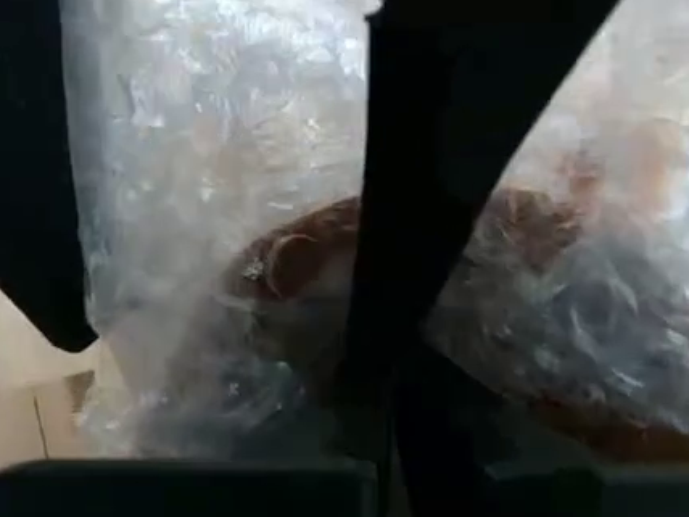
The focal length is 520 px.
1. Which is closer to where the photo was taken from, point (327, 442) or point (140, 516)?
Point (140, 516).
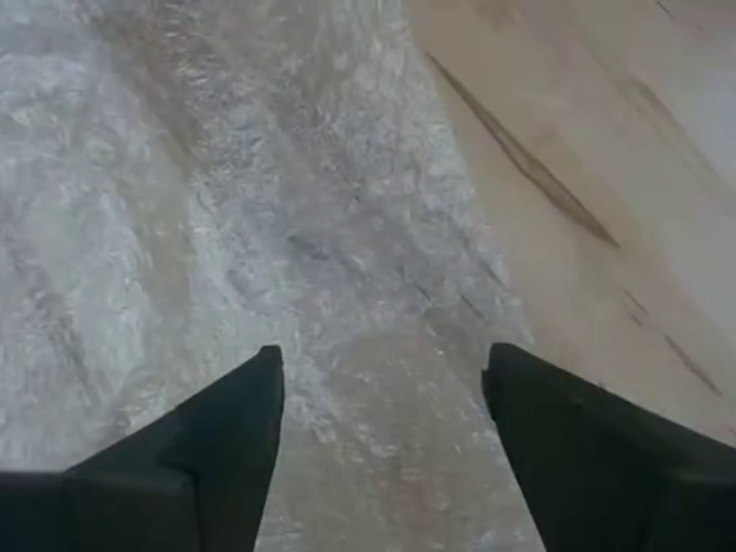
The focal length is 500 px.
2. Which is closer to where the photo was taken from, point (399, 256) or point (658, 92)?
Point (399, 256).
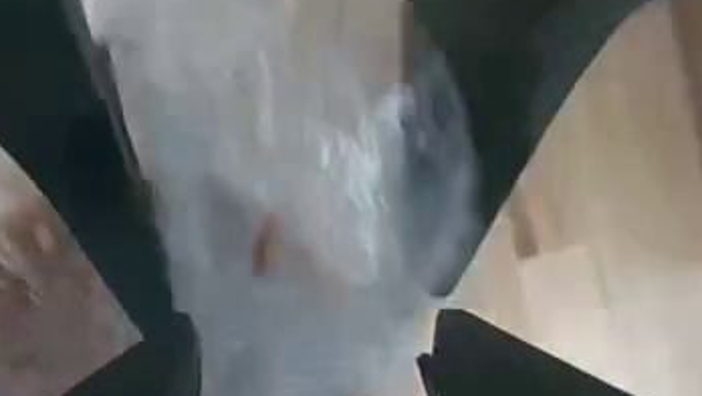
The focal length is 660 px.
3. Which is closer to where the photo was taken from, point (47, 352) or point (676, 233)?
Point (47, 352).
